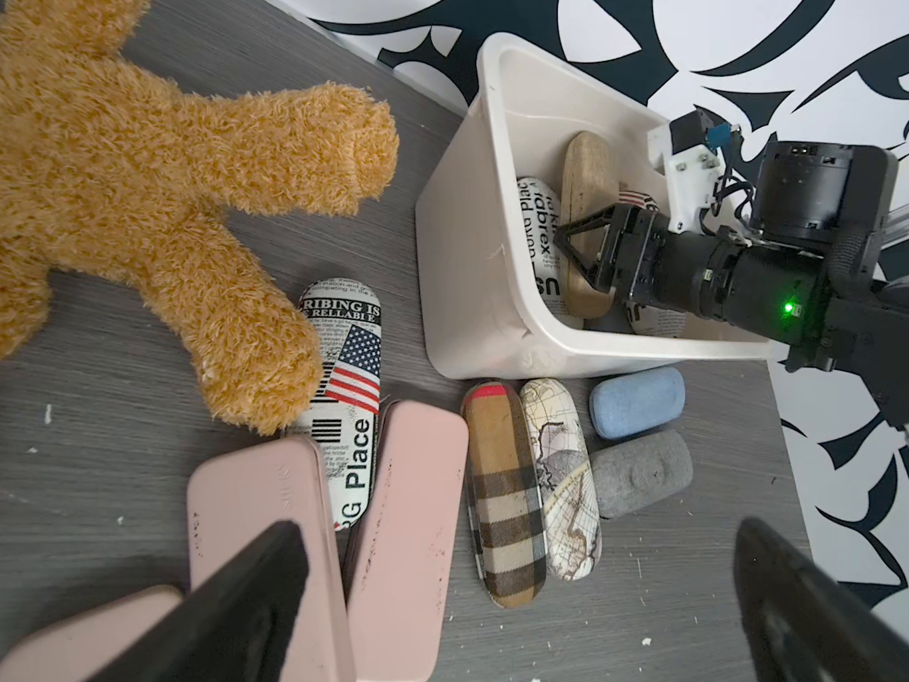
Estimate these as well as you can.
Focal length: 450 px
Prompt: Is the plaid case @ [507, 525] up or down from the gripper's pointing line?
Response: Down

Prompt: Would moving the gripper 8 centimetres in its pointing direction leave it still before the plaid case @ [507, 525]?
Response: Yes

